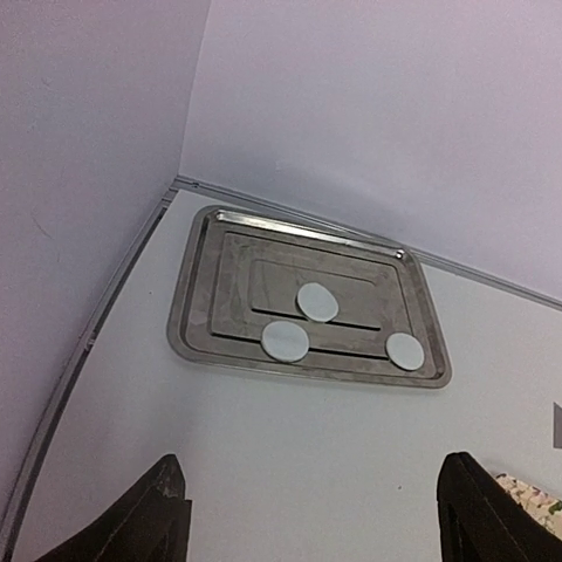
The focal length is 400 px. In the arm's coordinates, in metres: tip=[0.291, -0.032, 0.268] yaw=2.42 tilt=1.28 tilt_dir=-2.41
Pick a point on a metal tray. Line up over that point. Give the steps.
Metal tray: pixel (198, 305)
Spot straight below the gripper: (209, 556)
Gap right in the image: about -0.051 m
Gap up in the image: about 0.267 m
Image right, in the arm's axes = (cos(yaw), sin(yaw)) = (cos(2.42), sin(2.42)) = (-0.751, 0.661)
Image up, in the arm's axes = (-sin(yaw), cos(yaw)) = (-0.661, -0.751)
Move = gap right * image right + gap up * image up = -0.051 * (-0.751, 0.661) + 0.267 * (-0.661, -0.751) = (-0.138, -0.234) m
Target = tip + move = (0.291, -0.032) + (-0.138, -0.234) = (0.153, -0.266) m
Distance to move = sqrt((-0.138)^2 + (-0.234)^2) = 0.272 m
Lined up to begin with (within 0.02 m)? 0.272 >= 0.02, so no
